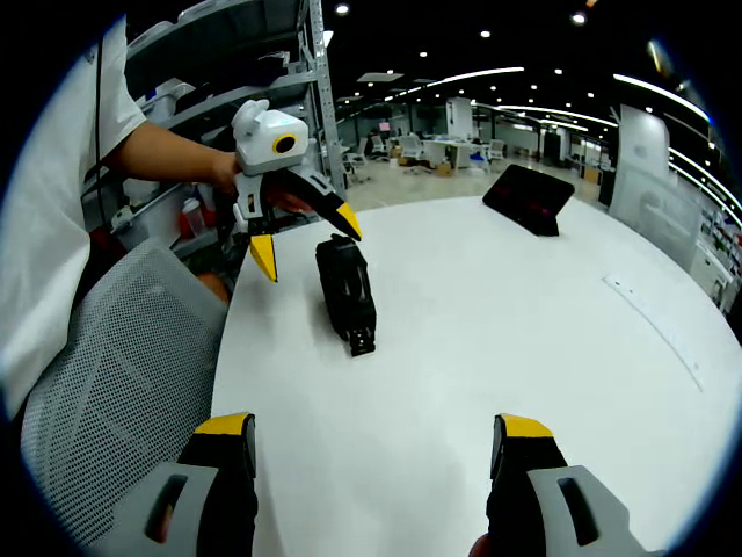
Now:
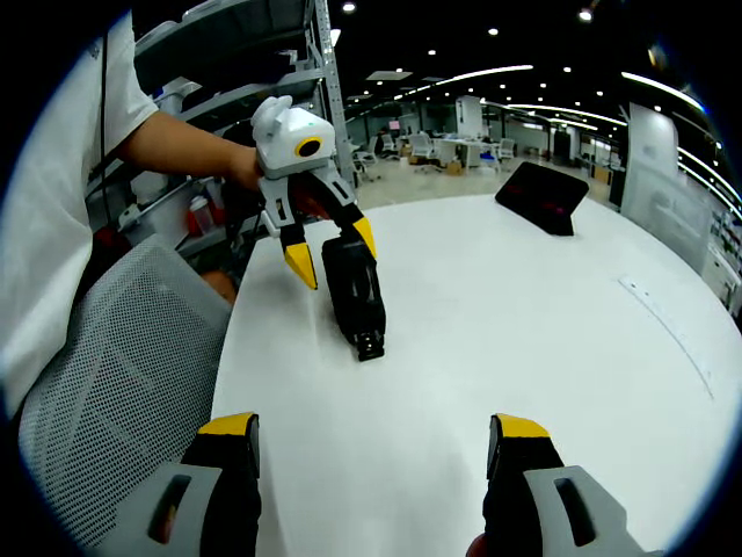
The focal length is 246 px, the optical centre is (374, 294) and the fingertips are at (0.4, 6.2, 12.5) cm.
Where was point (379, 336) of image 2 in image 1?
[370, 332]
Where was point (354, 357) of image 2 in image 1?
[347, 353]
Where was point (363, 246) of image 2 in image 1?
[354, 248]
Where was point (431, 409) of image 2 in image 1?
[422, 404]
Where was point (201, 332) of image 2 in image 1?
[197, 332]
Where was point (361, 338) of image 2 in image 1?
[353, 334]
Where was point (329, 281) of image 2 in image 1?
[323, 281]
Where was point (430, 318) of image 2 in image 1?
[419, 316]
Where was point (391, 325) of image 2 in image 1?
[381, 323]
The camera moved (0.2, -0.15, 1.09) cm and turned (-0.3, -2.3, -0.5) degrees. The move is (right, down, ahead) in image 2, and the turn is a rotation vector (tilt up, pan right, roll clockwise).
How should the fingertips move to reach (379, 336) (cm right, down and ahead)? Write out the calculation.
Same point in image 1: (370, 332)
Lens distortion: small
With the camera's turn undone = (370, 332) rotated by (0.3, 2.3, 0.5) degrees = (380, 331)
Shift in y = 331 - 336 = -5 px, too small to triangulate
Estimated depth ≈ 22.4 cm
Right of the camera = (x - centre x) × depth / focal length = (379 - 374) × 22.4 / 246 = 0.5 cm
Down from the camera = (y - centre y) × depth / focal length = (336 - 294) × 22.4 / 246 = 3.8 cm
Offset = (right, down, depth) - fingertips = (0.5, 3.8, 22.4) - (0.4, 6.2, 12.5) = (0.1, -2.4, 9.9) cm
Would closing now pinch that exact spot? no
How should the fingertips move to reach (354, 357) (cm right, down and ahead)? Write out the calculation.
Same point in image 1: (347, 353)
Lens distortion: small
With the camera's turn undone = (347, 353) rotated by (0.3, 2.3, 0.5) degrees = (356, 351)
Shift in y = 351 - 357 = -6 px, too small to triangulate
Estimated depth ≈ 22.1 cm
Right of the camera ≈ -1.9 cm
Down from the camera ≈ 5.8 cm
Offset = (right, down, depth) - fingertips = (-1.9, 5.8, 22.1) - (0.4, 6.2, 12.5) = (-2.3, -0.4, 9.6) cm
Would closing now pinch that exact spot? no
